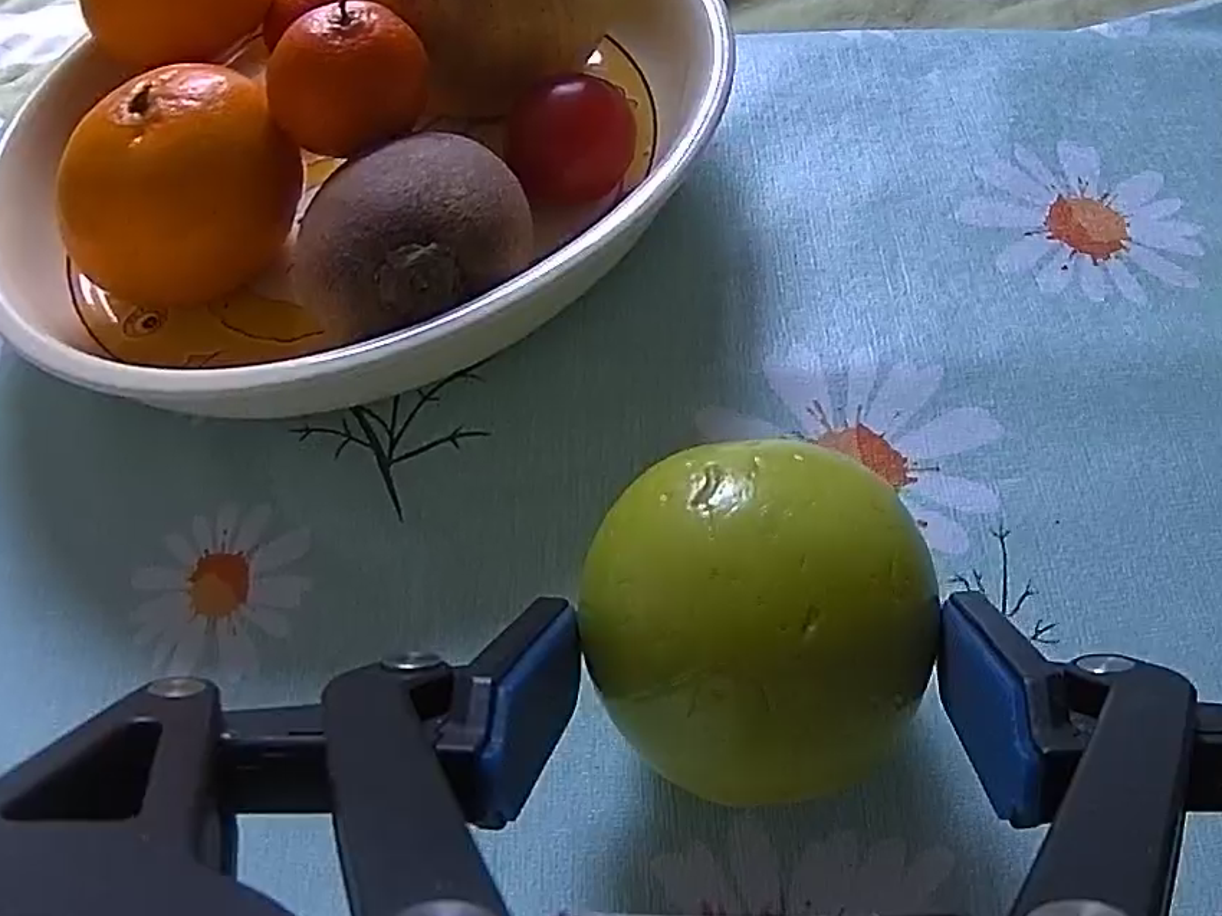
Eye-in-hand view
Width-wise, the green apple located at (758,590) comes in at 4.7 cm.
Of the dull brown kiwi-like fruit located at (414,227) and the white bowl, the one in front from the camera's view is the dull brown kiwi-like fruit.
